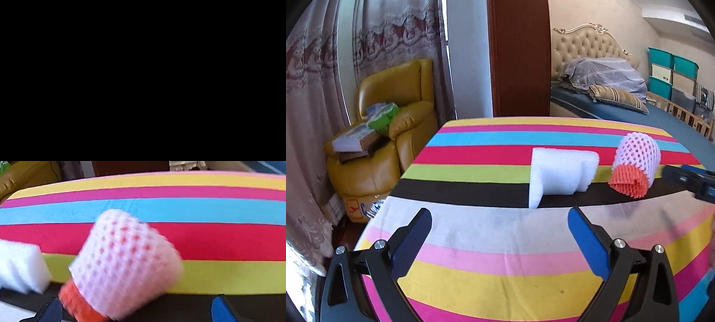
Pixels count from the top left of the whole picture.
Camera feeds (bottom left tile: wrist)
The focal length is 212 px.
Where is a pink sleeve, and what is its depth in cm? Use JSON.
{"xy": [125, 267], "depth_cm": 13.7}
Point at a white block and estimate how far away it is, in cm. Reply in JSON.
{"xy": [12, 270], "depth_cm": 17.9}
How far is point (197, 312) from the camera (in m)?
0.164
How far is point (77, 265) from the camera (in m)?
0.153
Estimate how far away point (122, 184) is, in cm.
37.0
